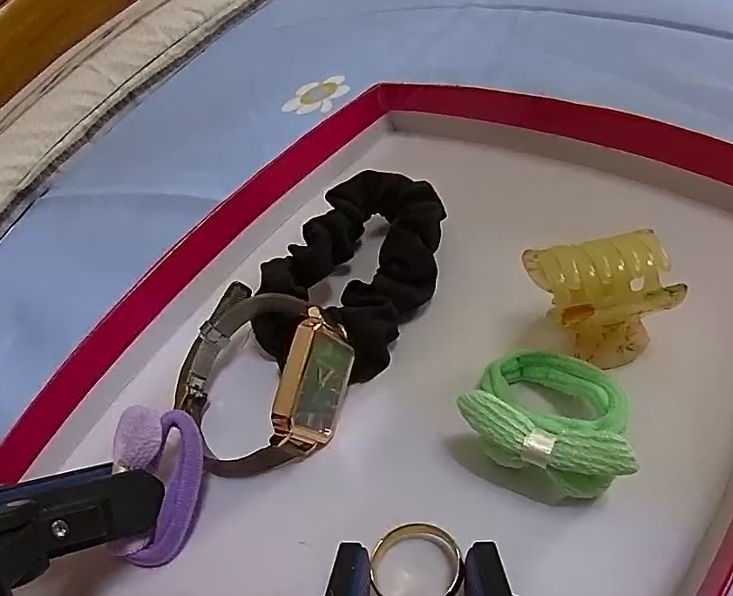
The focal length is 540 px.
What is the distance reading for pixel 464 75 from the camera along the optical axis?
0.284 metres

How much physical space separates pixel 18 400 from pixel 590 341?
0.255 m

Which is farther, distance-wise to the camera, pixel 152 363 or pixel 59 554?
pixel 152 363

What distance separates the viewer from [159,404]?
7.40 inches

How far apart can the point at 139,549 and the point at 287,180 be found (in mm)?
163

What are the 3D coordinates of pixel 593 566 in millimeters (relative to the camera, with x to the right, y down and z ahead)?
(53, 61, 106)

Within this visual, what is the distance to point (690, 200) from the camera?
175 millimetres

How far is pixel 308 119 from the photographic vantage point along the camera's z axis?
0.305m

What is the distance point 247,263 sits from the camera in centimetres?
22.9

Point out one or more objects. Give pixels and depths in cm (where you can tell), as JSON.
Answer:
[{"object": "green bow hair tie", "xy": [538, 433]}, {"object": "watch", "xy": [311, 380], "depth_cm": 14.7}, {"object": "black scrunchie", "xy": [373, 267]}, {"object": "purple bow hair tie", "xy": [163, 468]}, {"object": "gold ring", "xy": [415, 579]}]

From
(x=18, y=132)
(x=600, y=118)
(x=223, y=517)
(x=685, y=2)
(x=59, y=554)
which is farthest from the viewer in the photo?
(x=18, y=132)

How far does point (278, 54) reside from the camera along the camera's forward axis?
16.34 inches

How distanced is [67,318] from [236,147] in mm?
138

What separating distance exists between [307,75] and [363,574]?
0.340m

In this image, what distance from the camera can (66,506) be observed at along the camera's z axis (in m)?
0.118

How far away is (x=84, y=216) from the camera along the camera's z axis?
34.4 centimetres

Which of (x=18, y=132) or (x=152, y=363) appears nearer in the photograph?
(x=152, y=363)

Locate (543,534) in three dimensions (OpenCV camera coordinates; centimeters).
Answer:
(4.3, 5.6, 11.5)
